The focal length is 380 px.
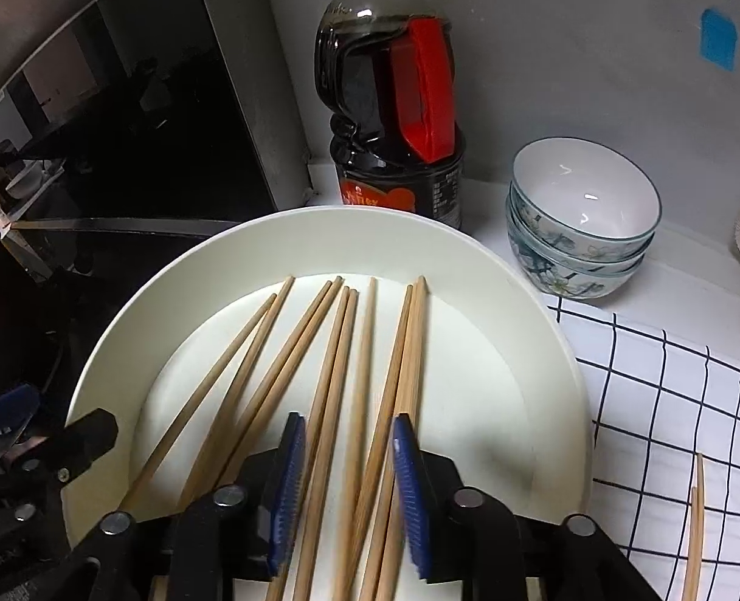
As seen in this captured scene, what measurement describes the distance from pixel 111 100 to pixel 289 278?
26.9 cm

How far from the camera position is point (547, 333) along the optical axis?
172mm

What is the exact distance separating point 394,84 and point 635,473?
0.949 feet

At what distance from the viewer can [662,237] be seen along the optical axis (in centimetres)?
27.7

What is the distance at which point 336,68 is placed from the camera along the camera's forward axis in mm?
193

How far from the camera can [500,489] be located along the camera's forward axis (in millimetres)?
173

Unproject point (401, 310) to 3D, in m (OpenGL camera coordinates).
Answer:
(0.021, -0.006, -0.251)

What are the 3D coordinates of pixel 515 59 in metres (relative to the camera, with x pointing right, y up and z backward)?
(0.115, 0.191, -0.232)

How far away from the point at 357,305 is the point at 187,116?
223 millimetres

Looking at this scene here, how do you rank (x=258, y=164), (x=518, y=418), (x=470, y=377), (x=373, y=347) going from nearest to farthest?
1. (x=518, y=418)
2. (x=470, y=377)
3. (x=373, y=347)
4. (x=258, y=164)

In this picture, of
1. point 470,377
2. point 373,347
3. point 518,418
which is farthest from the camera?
point 373,347

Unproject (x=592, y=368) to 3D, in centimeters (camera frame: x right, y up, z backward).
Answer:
(15.4, -4.2, -22.2)

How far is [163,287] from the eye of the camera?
230 mm

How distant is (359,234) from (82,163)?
403mm

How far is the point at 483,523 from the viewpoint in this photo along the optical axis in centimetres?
6.1

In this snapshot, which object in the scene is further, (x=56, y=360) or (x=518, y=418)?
(x=56, y=360)

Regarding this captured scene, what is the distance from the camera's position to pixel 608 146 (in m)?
0.250

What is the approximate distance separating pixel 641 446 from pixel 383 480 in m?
0.180

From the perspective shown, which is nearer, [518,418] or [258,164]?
[518,418]

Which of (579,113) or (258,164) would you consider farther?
(258,164)

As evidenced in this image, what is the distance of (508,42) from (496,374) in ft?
0.808

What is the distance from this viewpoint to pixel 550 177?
0.241 metres

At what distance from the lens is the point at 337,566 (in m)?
0.153
